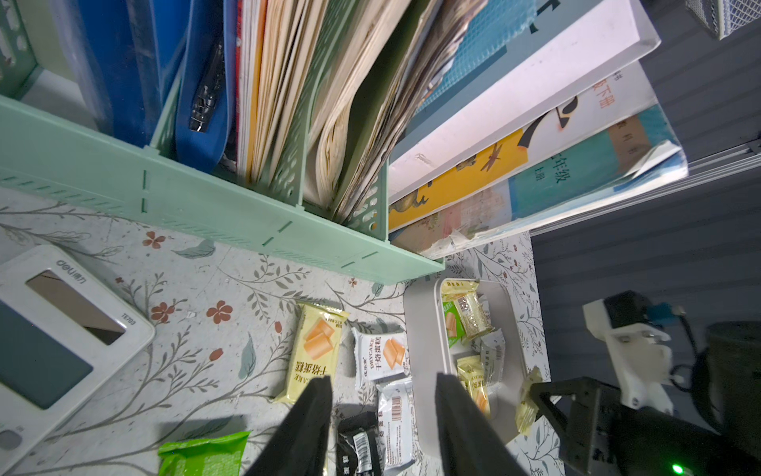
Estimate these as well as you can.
If the camera were pointing due north, would the small white packet at pixel 379,349 be west or east of the green packet at pixel 207,457?
(a) west
(b) east
Answer: (b)
Would shifting the green packet at pixel 207,457 a little to the right in the picture bring it closer to the small white packet at pixel 379,349 there?
(a) yes
(b) no
Answer: (a)
Using a depth slice that isolates whichever of the small white packet at pixel 379,349 and the green packet at pixel 207,457 is nearer, would the slice contain the green packet at pixel 207,457?
(a) yes
(b) no
Answer: (a)
